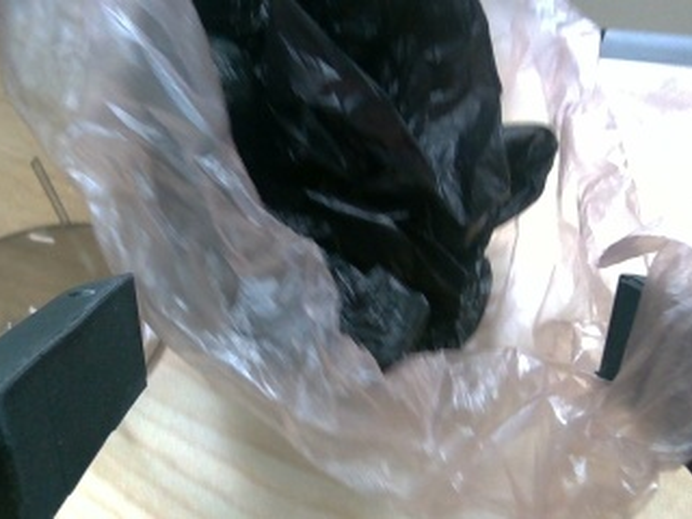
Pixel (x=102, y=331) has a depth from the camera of 7 centimetres.
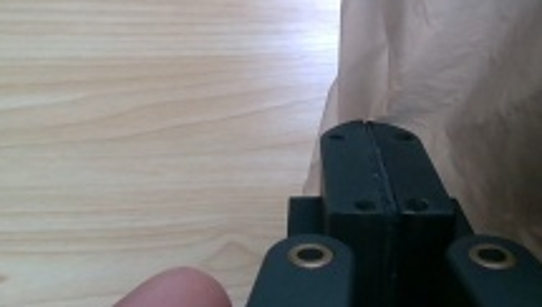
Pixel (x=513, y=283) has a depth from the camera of 7 centimetres.
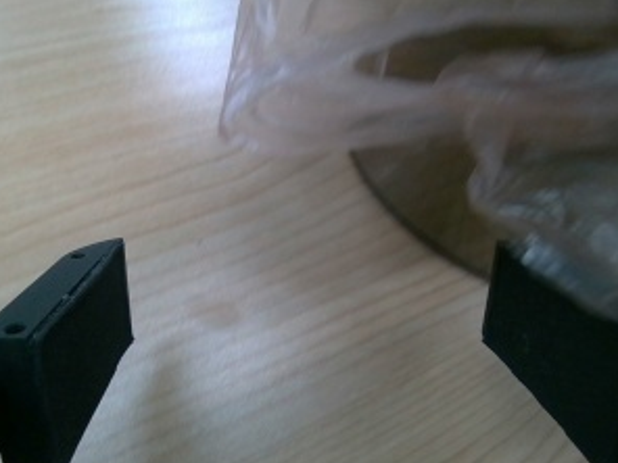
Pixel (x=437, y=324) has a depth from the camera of 12 centimetres.
